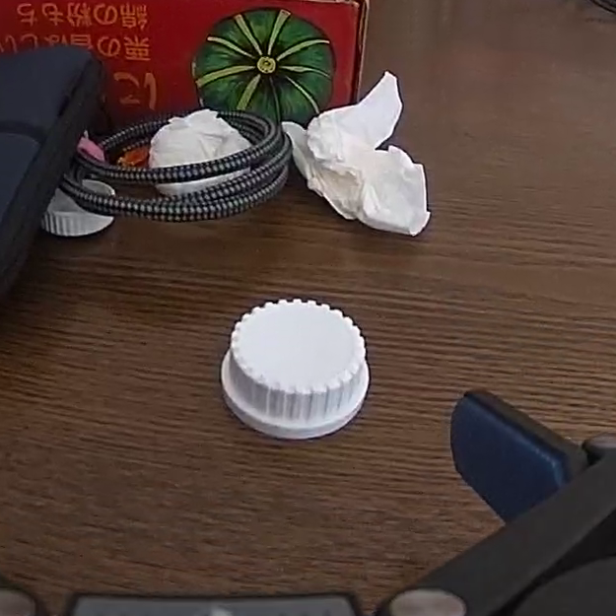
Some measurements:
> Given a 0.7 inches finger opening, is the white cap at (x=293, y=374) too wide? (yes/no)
yes
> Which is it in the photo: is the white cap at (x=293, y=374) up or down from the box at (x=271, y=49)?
down
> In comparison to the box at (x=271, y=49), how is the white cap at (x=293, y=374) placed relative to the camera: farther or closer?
closer
